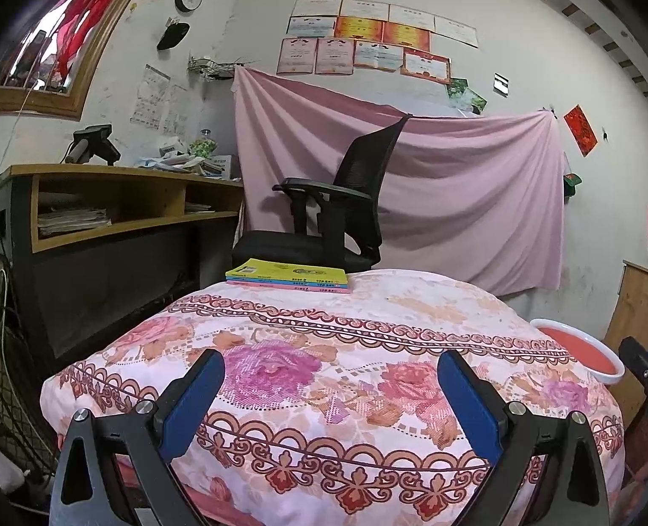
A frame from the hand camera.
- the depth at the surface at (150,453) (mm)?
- 42 millimetres
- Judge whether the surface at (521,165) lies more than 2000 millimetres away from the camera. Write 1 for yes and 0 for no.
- 0
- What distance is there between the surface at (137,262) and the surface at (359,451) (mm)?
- 1197 millimetres
